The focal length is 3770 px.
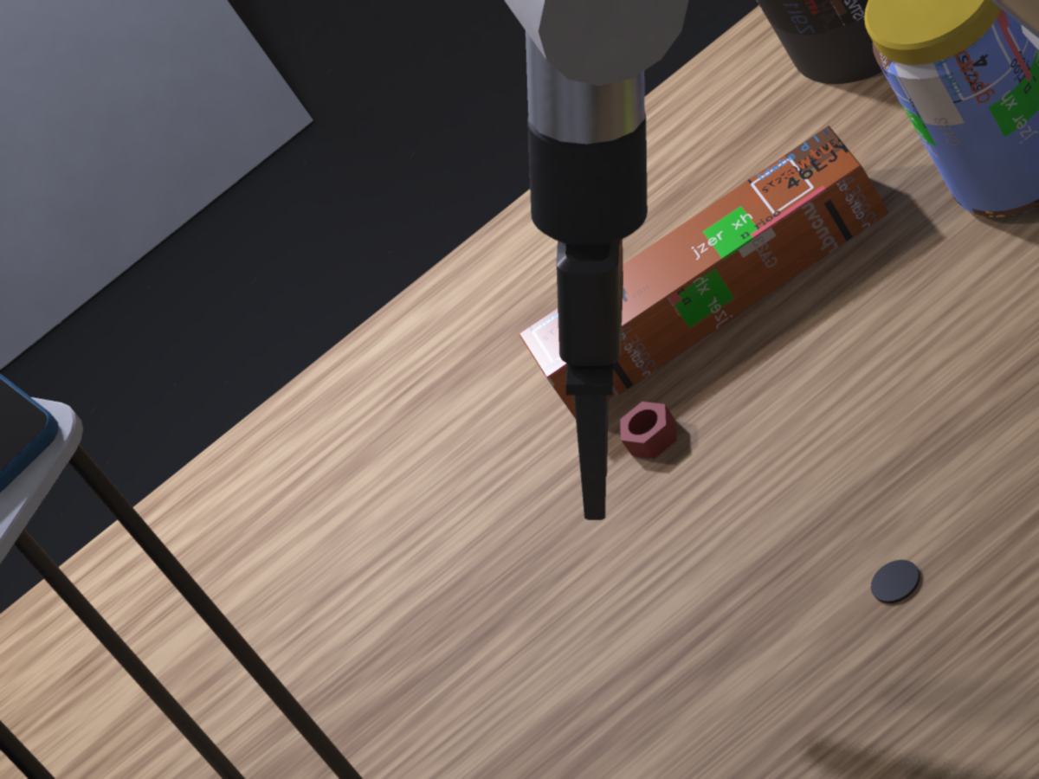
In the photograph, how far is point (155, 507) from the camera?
6.922ft

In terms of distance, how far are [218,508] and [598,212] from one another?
1.556ft

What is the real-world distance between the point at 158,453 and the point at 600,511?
1.38m

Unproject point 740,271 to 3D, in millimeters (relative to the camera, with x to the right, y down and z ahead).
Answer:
(116, -62, 1976)

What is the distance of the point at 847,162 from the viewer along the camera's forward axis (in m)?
1.97

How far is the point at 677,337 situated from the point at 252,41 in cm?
132.5

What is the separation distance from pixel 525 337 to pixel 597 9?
1.358 ft

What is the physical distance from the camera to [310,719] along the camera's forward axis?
181.2 centimetres

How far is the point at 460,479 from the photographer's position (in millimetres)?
2009

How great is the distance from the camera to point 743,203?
1987 millimetres

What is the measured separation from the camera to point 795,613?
183.7 centimetres

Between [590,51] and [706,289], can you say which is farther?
[706,289]

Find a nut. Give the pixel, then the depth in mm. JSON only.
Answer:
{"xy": [643, 422], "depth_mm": 1965}

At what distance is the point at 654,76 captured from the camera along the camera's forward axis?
10.305ft

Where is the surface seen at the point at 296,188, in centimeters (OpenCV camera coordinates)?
(-19.3, -17.4, 326.7)

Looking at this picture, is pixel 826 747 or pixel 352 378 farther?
pixel 352 378

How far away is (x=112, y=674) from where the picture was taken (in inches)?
80.18

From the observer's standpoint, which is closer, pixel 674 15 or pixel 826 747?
pixel 674 15
